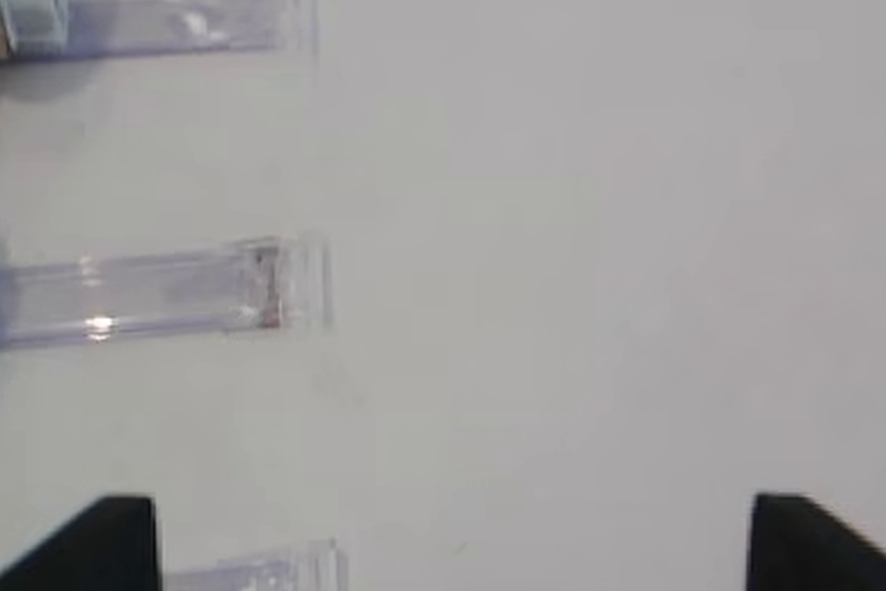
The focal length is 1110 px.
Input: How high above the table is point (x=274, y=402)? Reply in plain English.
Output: It's 0.0 cm up.
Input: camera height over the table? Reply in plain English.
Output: It's 31.4 cm up.
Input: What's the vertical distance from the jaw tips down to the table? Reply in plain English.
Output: The drop is 20.1 cm.
